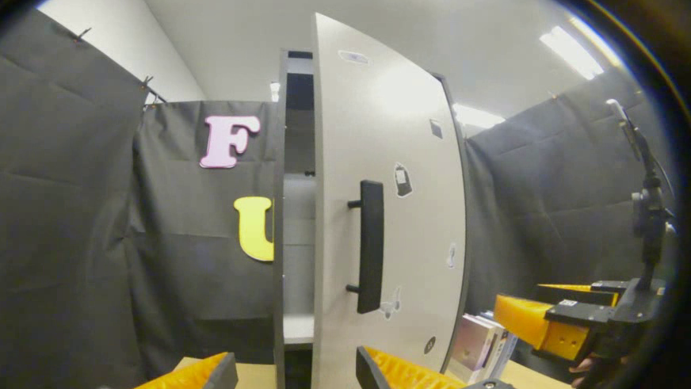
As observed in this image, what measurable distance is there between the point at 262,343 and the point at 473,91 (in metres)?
3.35

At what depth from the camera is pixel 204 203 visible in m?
0.95

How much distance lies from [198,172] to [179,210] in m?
0.22

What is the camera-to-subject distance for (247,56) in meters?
2.15

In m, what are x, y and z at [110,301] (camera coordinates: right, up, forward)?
(-0.839, -0.426, 0.540)

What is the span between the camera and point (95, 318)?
44.1 centimetres

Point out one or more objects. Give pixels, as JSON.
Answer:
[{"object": "cabinet door", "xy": [384, 251]}]

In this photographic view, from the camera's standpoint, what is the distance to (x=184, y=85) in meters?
2.00

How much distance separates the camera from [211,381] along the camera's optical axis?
0.246 ft

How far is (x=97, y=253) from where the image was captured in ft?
1.81

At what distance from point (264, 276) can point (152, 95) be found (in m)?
1.32

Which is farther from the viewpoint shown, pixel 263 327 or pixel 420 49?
pixel 420 49

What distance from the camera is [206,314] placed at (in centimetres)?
79.7

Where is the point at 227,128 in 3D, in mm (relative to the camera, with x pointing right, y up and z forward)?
(-565, 388, 1127)

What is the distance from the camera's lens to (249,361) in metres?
0.82

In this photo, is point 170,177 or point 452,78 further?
point 452,78

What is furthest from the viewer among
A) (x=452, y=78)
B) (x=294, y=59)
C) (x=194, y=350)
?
(x=452, y=78)

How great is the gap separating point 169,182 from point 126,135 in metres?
0.36
